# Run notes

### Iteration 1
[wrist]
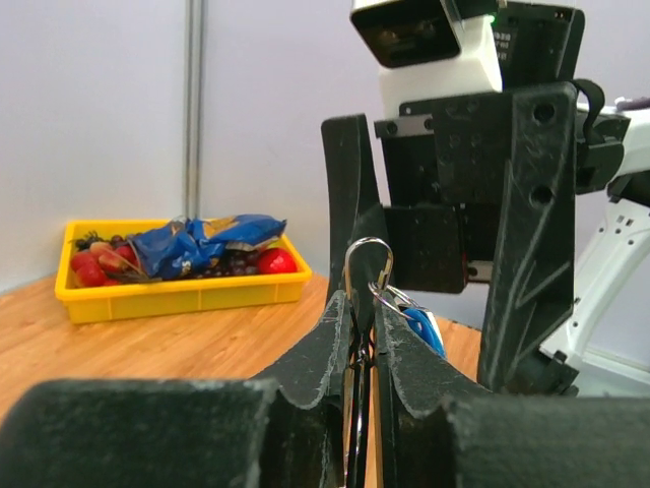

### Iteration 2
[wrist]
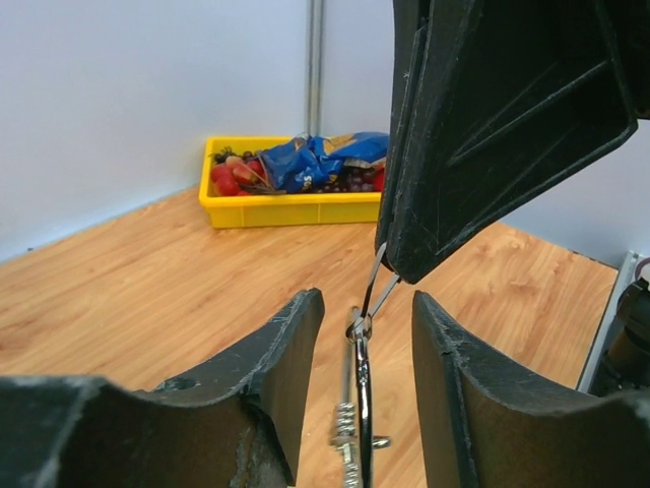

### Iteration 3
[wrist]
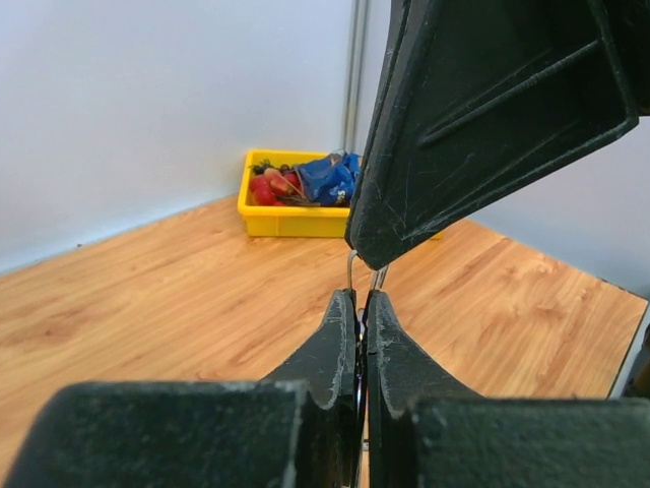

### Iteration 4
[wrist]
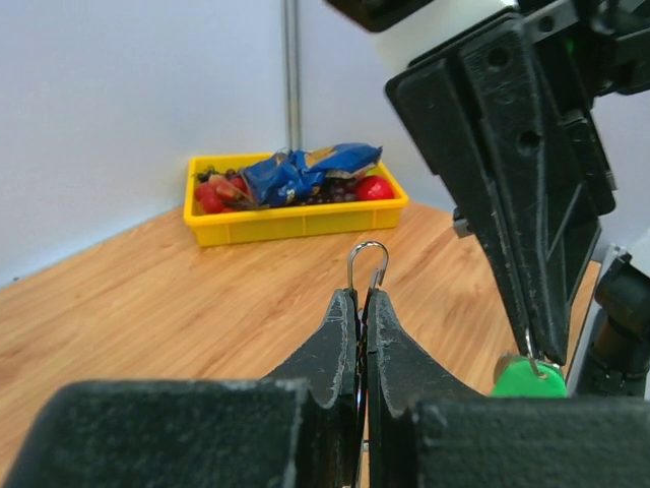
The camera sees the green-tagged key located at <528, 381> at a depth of 15cm.
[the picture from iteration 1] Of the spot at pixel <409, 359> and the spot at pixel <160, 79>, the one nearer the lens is the spot at pixel <409, 359>.
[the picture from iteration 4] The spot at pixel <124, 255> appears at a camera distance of 72cm.
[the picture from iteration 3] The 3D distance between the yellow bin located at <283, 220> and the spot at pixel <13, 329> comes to 38cm.
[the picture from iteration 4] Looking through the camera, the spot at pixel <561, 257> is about 17cm away.
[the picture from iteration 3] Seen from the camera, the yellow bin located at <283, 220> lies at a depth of 74cm.
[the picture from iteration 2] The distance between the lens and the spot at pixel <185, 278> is 64cm.
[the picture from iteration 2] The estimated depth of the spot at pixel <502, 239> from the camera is 75cm.
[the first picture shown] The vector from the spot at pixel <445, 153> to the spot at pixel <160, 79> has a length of 83cm.
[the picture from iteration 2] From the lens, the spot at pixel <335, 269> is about 67cm away.
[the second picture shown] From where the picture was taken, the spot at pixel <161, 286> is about 62cm away.
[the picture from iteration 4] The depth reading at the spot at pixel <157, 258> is 72cm.
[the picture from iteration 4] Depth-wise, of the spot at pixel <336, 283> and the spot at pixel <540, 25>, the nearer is the spot at pixel <540, 25>.
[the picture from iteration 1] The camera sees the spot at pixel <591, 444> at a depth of 3cm.
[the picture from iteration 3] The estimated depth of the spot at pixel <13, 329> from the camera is 56cm.
